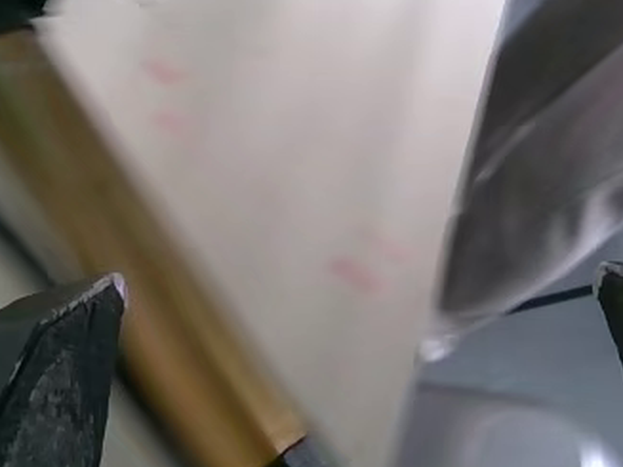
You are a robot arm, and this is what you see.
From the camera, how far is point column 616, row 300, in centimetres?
10.2 cm
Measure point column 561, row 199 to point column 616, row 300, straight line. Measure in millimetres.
884 mm
